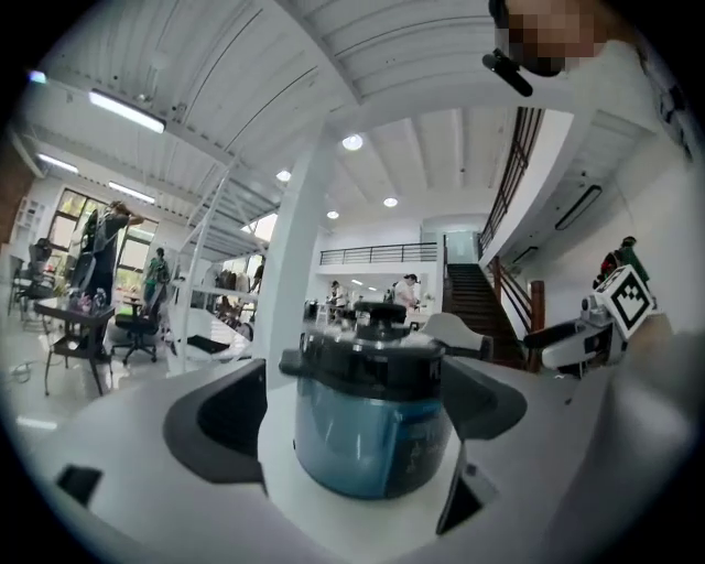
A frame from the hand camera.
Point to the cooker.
x=372, y=419
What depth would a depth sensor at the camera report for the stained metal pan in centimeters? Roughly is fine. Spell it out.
not in view
